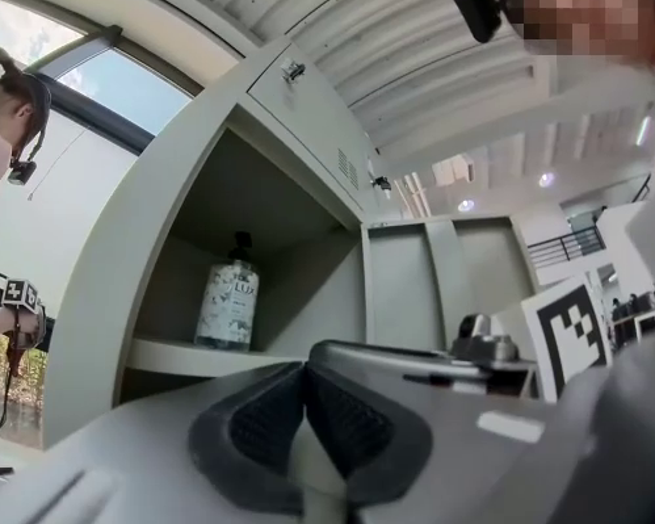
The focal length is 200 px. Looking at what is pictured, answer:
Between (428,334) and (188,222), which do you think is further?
(188,222)

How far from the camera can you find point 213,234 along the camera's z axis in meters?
0.375

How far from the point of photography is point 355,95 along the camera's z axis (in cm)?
128.2

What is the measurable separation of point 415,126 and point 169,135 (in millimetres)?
2006

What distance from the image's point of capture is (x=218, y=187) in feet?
0.823

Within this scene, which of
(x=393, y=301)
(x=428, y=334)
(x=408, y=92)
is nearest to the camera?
(x=428, y=334)

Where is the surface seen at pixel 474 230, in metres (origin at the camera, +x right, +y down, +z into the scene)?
(0.229, -0.048, 0.278)

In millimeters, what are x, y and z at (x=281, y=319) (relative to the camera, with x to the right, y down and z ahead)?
(-88, 114, 370)

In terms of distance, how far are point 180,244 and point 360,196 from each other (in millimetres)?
421

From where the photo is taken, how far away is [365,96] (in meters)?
1.294

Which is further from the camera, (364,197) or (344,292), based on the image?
(364,197)

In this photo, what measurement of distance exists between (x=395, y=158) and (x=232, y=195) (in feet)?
5.965

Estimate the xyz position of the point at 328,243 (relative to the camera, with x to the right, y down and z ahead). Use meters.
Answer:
(0.003, -0.035, 0.373)

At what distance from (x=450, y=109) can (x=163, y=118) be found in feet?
6.723

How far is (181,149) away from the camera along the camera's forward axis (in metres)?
0.093

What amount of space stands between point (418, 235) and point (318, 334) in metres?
0.219

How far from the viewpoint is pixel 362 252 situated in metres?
0.320

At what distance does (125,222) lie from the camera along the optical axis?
0.063m

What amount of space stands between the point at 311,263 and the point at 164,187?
1.014 ft

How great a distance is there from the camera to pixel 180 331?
1.191 ft

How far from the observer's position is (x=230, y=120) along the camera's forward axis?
0.152m

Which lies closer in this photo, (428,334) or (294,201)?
(428,334)

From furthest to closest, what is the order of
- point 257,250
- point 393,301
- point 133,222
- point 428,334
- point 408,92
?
point 408,92, point 257,250, point 393,301, point 428,334, point 133,222
